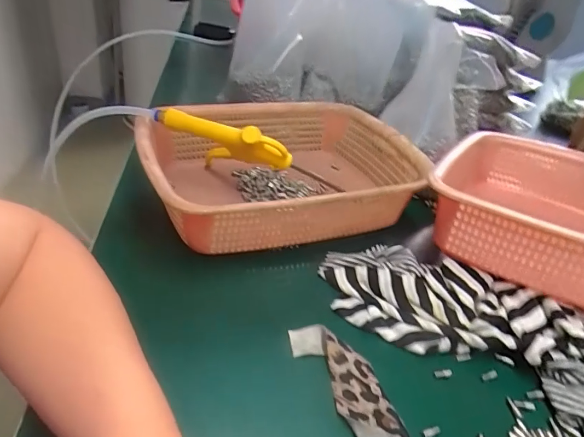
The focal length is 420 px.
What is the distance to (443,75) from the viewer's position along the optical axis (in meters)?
0.507

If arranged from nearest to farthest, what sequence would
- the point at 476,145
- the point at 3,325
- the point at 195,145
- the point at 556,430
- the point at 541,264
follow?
1. the point at 3,325
2. the point at 556,430
3. the point at 541,264
4. the point at 195,145
5. the point at 476,145

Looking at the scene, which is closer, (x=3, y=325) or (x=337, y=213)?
(x=3, y=325)

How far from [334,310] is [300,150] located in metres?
0.280

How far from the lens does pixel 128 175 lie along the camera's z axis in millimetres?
450

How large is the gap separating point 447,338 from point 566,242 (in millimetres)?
118

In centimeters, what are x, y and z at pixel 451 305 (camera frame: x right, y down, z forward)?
(13.6, 7.5, 37.2)

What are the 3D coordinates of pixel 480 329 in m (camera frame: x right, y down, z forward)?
(0.152, 0.089, 0.351)

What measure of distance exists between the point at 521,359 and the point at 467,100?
1.447 feet

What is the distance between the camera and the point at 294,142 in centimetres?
58.0

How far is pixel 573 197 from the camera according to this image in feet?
1.804

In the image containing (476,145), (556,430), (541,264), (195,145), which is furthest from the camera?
(476,145)

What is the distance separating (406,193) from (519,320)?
0.148m

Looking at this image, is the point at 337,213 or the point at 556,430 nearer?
the point at 556,430

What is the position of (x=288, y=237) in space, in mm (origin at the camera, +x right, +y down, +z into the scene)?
(-4, 18, 403)

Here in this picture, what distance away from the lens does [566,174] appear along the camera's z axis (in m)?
0.554

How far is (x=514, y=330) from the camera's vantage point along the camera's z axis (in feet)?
1.137

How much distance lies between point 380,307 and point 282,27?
0.428m

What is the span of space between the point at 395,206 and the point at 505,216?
0.338ft

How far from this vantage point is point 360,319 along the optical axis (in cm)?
35.9

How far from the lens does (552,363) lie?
0.328m

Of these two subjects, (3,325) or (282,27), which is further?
(282,27)

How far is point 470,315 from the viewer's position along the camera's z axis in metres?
0.360
